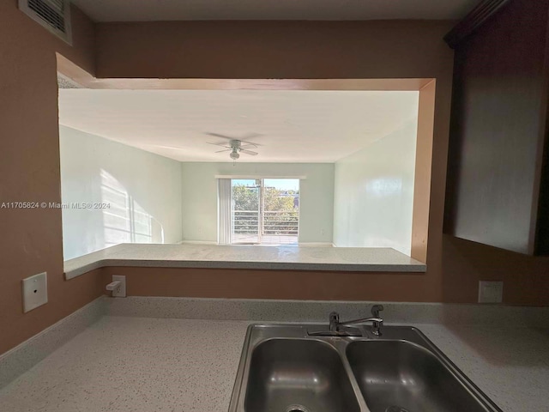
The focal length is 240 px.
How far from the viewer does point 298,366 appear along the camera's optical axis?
3.31 ft

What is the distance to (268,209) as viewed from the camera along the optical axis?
6.74 m

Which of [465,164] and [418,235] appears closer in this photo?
[465,164]

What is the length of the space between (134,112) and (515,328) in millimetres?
3099

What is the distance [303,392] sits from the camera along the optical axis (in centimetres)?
94

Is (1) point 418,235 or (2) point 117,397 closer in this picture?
(2) point 117,397

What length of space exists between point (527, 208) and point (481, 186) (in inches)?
8.3

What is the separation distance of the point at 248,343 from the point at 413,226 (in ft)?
3.26

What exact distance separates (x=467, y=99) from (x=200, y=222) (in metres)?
6.49

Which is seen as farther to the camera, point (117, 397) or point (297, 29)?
point (297, 29)

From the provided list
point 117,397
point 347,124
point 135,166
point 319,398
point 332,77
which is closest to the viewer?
point 117,397

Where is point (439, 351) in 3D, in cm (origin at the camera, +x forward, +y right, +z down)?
(93, 65, 57)

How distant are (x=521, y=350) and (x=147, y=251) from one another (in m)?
1.77

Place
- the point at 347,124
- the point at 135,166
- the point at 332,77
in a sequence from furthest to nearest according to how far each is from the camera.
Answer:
the point at 135,166, the point at 347,124, the point at 332,77

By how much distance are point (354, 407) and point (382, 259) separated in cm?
66

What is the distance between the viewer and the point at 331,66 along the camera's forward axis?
1079mm

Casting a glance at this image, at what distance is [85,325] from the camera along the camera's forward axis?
3.43ft

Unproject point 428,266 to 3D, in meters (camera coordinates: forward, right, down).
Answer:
(1.13, 0.74, 0.29)

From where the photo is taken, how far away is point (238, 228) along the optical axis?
22.6 ft

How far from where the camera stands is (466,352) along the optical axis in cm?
93

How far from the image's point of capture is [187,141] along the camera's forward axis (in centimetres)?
363

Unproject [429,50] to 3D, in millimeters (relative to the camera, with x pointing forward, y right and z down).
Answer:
(1066, 701, -705)

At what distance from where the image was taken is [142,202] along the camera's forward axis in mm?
4715
